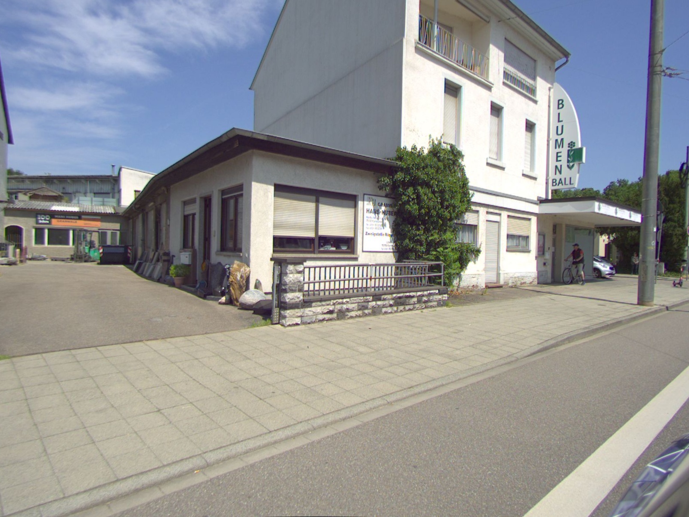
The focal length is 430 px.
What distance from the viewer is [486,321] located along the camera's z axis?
29.3 ft

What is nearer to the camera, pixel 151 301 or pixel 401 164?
pixel 151 301

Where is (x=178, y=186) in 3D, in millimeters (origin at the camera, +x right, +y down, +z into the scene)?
(-5444, -2271, 13711)

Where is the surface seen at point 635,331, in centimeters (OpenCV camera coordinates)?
(579, 140, 896)

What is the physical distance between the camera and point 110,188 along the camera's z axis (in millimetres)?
38055

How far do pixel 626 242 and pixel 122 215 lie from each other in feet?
125

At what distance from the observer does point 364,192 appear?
11.3 m

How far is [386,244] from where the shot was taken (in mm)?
12024

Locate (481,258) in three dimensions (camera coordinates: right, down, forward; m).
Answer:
(4.86, 0.01, 15.63)

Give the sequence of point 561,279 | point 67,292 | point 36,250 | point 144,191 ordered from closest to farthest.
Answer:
point 67,292, point 144,191, point 561,279, point 36,250

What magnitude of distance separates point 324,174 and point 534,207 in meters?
11.7

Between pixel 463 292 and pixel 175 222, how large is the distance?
31.9 ft

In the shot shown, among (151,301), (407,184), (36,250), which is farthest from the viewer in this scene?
(36,250)

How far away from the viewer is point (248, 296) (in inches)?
331

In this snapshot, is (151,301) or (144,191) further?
(144,191)

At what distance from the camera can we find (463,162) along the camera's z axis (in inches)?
576

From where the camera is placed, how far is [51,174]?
3784 centimetres

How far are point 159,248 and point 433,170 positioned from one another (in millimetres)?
11463

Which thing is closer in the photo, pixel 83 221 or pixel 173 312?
pixel 173 312

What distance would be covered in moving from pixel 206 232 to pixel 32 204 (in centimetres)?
2640

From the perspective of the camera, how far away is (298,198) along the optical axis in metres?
9.96

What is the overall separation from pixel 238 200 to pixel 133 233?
22.2 meters

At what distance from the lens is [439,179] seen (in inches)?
507
